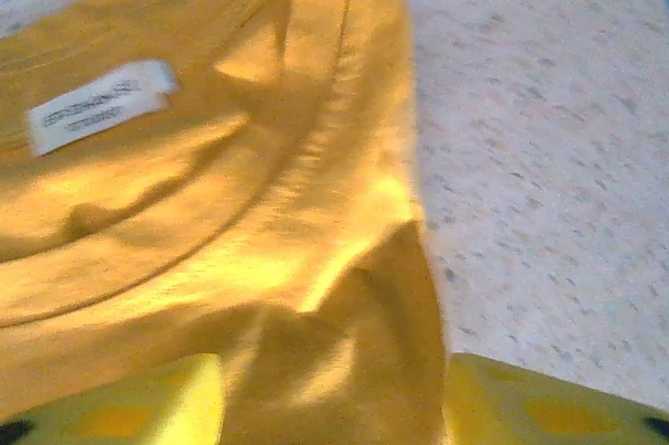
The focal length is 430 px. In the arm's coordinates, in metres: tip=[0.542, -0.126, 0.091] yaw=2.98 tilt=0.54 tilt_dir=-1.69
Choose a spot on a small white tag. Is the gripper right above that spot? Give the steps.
Small white tag: at (100, 103)
Where the gripper would land: (338, 320)
Error right in the picture ≈ -0.094 m
Error up in the picture ≈ 0.087 m
Picture right, in the arm's axes = (cos(yaw), sin(yaw)) = (cos(2.98), sin(2.98)) = (-0.987, 0.161)
Picture up, in the arm's axes = (-sin(yaw), cos(yaw)) = (-0.161, -0.987)
Move = error right × picture right + error up × picture up = -0.094 × (-0.987, 0.161) + 0.087 × (-0.161, -0.987) = (0.079, -0.101) m
New position = tip + move = (0.542, -0.126) + (0.079, -0.101) = (0.621, -0.227) m
Distance to move = √(0.079² + (-0.101)²) = 0.128 m
Lined up (within 0.02 m)? 0.128 ≥ 0.02, so no
